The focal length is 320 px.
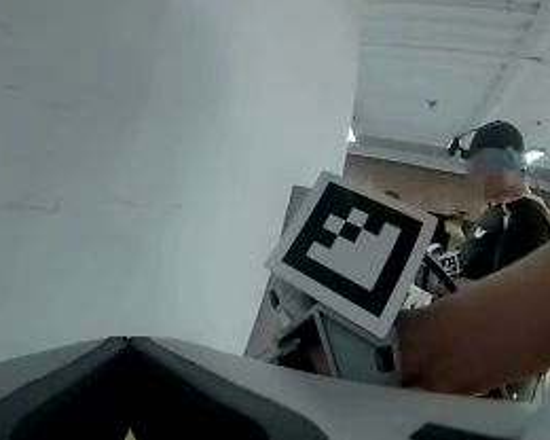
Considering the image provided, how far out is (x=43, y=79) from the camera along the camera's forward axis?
20.4cm

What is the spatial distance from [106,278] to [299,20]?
31.00 inches

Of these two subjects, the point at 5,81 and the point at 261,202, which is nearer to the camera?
the point at 5,81

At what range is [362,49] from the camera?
3154mm

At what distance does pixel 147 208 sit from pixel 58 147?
162mm

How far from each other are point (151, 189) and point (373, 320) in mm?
318

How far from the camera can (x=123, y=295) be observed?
38.9 cm

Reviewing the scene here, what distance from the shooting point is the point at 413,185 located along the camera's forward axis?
6.20 m

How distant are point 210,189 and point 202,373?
47.0cm

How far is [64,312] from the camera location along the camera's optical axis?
295 mm

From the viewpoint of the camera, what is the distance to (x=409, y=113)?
4.62m

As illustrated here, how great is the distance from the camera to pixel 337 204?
0.18m

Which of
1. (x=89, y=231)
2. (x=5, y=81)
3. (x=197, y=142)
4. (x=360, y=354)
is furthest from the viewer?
(x=197, y=142)

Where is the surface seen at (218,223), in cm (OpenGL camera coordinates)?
(-10.1, -0.7, -59.8)

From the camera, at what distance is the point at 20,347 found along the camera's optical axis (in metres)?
0.25

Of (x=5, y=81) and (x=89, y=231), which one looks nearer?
(x=5, y=81)

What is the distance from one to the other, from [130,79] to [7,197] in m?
0.19

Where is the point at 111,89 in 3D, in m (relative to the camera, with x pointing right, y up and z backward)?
(-0.159, 0.137, -0.281)

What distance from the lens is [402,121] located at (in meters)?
4.96

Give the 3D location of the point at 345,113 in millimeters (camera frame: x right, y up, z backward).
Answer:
(381, 529, -1700)

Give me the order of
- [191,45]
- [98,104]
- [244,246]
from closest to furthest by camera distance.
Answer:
[98,104]
[191,45]
[244,246]

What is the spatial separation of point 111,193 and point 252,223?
459mm
